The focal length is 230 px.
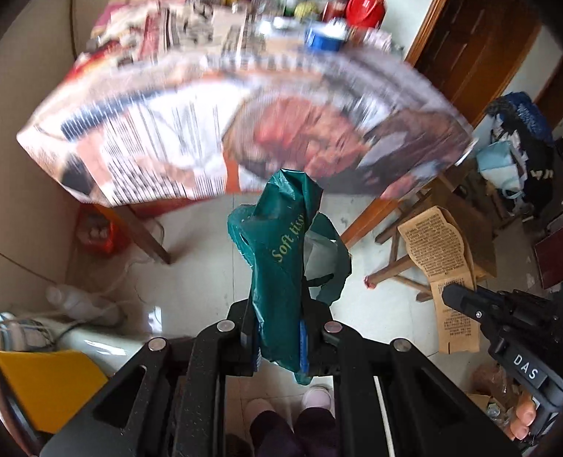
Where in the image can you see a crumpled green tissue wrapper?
(283, 269)

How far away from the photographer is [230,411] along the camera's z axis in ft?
2.044

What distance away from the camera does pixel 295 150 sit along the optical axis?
303 millimetres

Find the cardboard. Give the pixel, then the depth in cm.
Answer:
(442, 262), 14.3 cm

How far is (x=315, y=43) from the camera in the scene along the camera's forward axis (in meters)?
0.283

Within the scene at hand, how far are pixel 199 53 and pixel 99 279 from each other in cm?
95.3

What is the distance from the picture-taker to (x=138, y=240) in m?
0.589

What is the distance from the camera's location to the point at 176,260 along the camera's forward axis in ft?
2.769

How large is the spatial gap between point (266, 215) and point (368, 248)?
38.93 inches

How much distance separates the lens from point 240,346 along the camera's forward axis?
0.072m

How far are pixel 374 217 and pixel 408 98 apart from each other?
1.215ft

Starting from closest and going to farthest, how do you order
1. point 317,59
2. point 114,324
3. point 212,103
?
1. point 212,103
2. point 317,59
3. point 114,324

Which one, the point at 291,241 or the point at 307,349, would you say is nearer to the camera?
the point at 307,349

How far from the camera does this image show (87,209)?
2.293 feet

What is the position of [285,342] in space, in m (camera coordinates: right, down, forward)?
(0.002, 0.045, 0.082)

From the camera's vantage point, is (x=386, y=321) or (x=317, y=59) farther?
(x=386, y=321)

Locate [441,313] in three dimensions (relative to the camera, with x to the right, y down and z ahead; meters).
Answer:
(0.135, 0.072, 0.146)

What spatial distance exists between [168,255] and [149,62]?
74.0 cm

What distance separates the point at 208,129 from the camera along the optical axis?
251 mm
